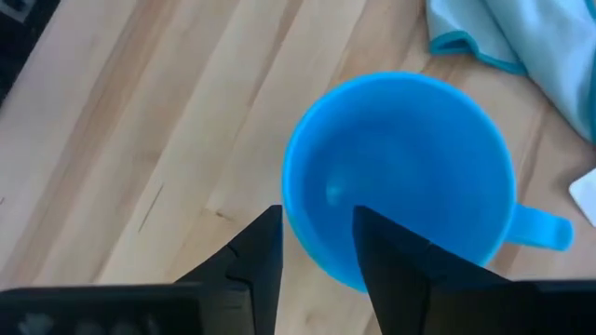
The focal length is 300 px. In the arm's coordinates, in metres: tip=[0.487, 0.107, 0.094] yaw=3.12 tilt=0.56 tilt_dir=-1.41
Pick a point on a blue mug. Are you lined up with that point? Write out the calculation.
Blue mug: at (396, 150)
Going straight down, the gripper lands at: (329, 221)
Error right in the image ≈ 0.037 m
Error up in the image ≈ 0.037 m
Image right, in the arm's axes = (cos(yaw), sin(yaw)) = (cos(3.12), sin(3.12)) = (-1.000, 0.022)
Image up, in the arm's axes = (-sin(yaw), cos(yaw)) = (-0.022, -1.000)
Move = error right * image right + error up * image up = 0.037 * (-1.000, 0.022) + 0.037 * (-0.022, -1.000) = (-0.038, -0.036) m
New position = tip + move = (0.487, 0.107) + (-0.038, -0.036) = (0.449, 0.071) m
Distance to move = sqrt((-0.038)^2 + (-0.036)^2) = 0.052 m
Lined up (within 0.02 m)? 0.052 >= 0.02, so no
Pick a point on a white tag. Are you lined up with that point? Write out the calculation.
White tag: at (582, 189)
Going straight down, the gripper lands at: (329, 221)
Error right in the image ≈ 0.159 m
Error up in the image ≈ 0.019 m
Image right, in the arm's axes = (cos(yaw), sin(yaw)) = (cos(3.12), sin(3.12)) = (-1.000, 0.022)
Image up, in the arm's axes = (-sin(yaw), cos(yaw)) = (-0.022, -1.000)
Move = error right * image right + error up * image up = 0.159 * (-1.000, 0.022) + 0.019 * (-0.022, -1.000) = (-0.159, -0.016) m
New position = tip + move = (0.487, 0.107) + (-0.159, -0.016) = (0.328, 0.091) m
Distance to move = sqrt((-0.159)^2 + (-0.016)^2) = 0.160 m
Lined up (within 0.02 m)? 0.160 >= 0.02, so no
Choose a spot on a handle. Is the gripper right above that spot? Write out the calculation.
Handle: at (538, 229)
Going straight down, the gripper lands at: (329, 221)
Error right in the image ≈ 0.082 m
Error up in the image ≈ -0.004 m
Image right, in the arm's axes = (cos(yaw), sin(yaw)) = (cos(3.12), sin(3.12)) = (-1.000, 0.022)
Image up, in the arm's axes = (-sin(yaw), cos(yaw)) = (-0.022, -1.000)
Move = error right * image right + error up * image up = 0.082 * (-1.000, 0.022) + (-0.004) * (-0.022, -1.000) = (-0.082, 0.006) m
New position = tip + move = (0.487, 0.107) + (-0.082, 0.006) = (0.405, 0.113) m
Distance to move = sqrt((-0.082)^2 + 0.006^2) = 0.082 m
Lined up (within 0.02 m)? 0.082 >= 0.02, so no
